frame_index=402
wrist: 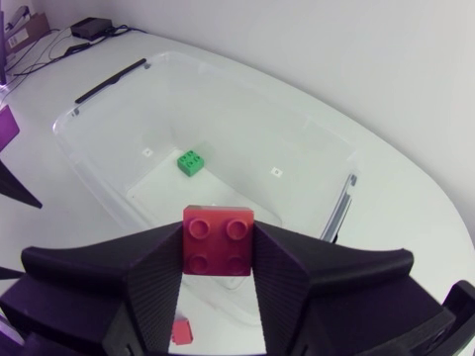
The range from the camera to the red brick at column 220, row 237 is 9.6 cm.
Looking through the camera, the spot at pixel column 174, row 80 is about 28.3 cm away.
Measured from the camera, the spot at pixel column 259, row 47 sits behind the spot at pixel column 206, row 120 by 21.7 cm.
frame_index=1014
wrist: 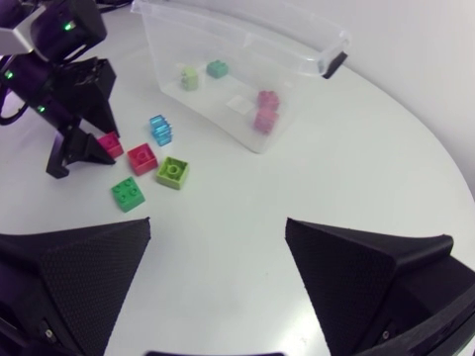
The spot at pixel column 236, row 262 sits 24.7 cm from the camera.
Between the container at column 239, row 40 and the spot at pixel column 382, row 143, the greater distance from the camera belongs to the spot at pixel column 382, row 143.
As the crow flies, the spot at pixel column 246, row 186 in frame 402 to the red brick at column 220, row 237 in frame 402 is 24.6 cm.
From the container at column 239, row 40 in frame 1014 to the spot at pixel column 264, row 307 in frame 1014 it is 27.8 cm.
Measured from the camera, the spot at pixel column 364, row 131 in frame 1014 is 40.6 cm away.
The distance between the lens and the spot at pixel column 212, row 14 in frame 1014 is 34.8 cm.
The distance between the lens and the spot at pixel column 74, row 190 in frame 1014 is 25.4 cm.
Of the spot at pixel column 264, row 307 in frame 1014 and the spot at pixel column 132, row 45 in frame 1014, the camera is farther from the spot at pixel column 132, row 45 in frame 1014.
